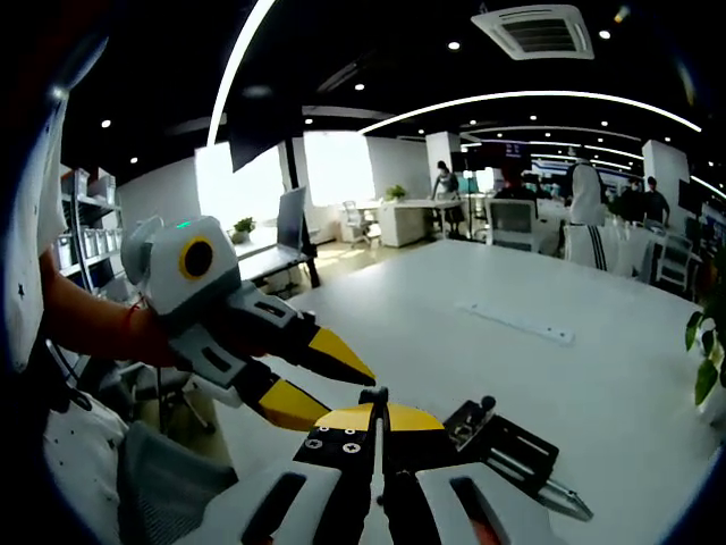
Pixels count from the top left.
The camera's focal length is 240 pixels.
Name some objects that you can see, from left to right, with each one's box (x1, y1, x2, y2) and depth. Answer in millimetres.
- green potted plant: [230, 217, 255, 244]; 2710 mm
- computer monitor: [277, 187, 306, 251]; 884 mm
- gray mesh office chair: [343, 201, 373, 248]; 4483 mm
- white desk: [378, 199, 463, 248]; 4101 mm
- green potted plant: [386, 184, 406, 201]; 4426 mm
- white plastic strip: [457, 303, 574, 345]; 415 mm
- gray mesh office chair: [487, 199, 539, 253]; 1811 mm

